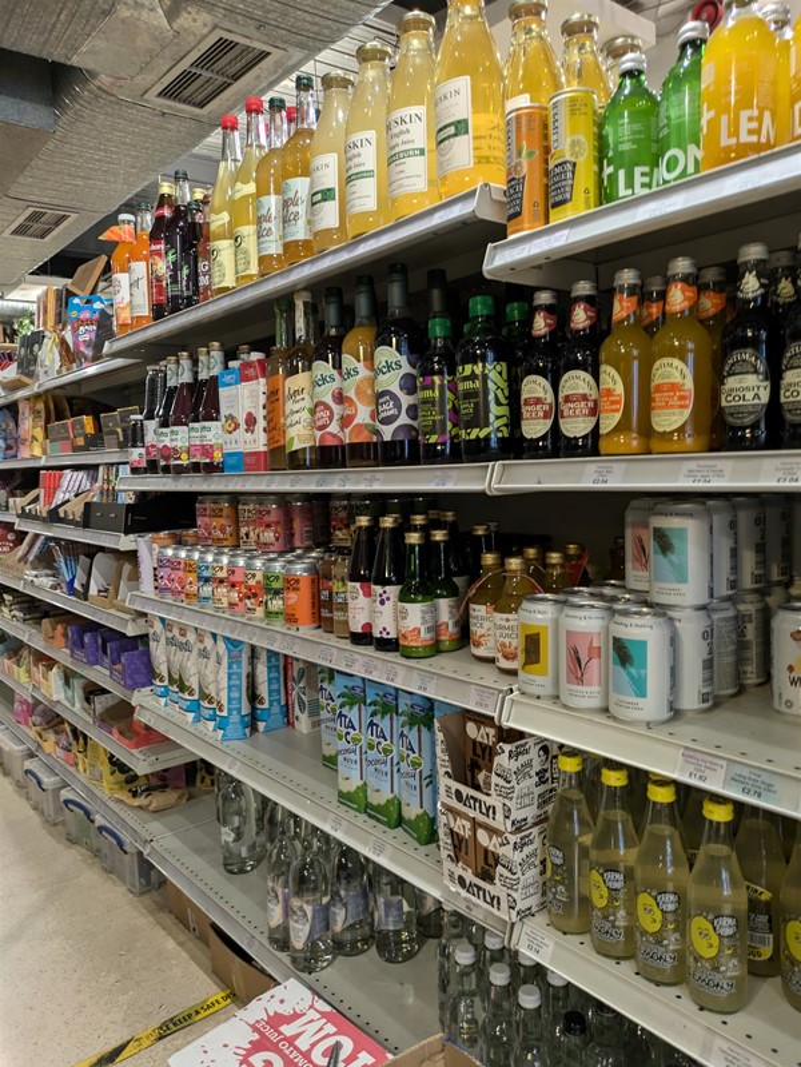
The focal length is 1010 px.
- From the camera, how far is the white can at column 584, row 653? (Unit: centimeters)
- 112.5 centimeters
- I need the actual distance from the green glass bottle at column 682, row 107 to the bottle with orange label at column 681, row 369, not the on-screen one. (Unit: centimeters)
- 26.6 centimeters
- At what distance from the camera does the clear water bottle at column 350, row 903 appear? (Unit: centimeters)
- 180.5 centimeters
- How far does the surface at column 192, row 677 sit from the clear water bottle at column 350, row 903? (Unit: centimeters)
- 55.9 centimeters
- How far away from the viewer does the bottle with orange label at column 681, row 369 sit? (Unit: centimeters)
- 103.8 centimeters
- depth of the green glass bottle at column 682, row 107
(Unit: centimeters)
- 103.1 centimeters
